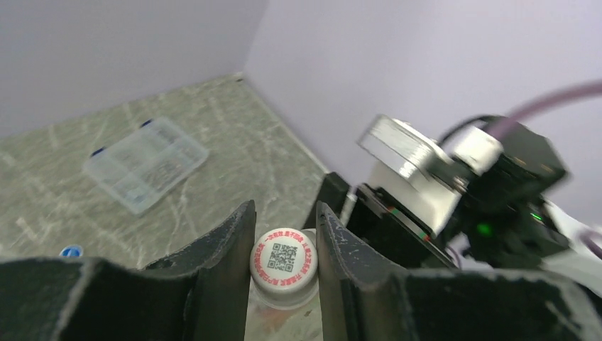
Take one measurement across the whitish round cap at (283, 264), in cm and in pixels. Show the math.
Actual size ≈ 3.2 cm
Edge pixels: (283, 228), (283, 309)
Size in the image = 309 − 228 = 81 px
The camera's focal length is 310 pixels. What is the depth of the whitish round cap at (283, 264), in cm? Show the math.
Distance = focal length × actual size ÷ size in the image = 310 × 3.2 ÷ 81 = 12.2 cm
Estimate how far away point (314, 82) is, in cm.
82.7
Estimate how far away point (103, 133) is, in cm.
63.5
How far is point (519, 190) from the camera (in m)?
0.209
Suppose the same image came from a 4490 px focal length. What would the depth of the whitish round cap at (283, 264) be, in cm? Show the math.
Distance = focal length × actual size ÷ size in the image = 4490 × 3.2 ÷ 81 = 177.4 cm
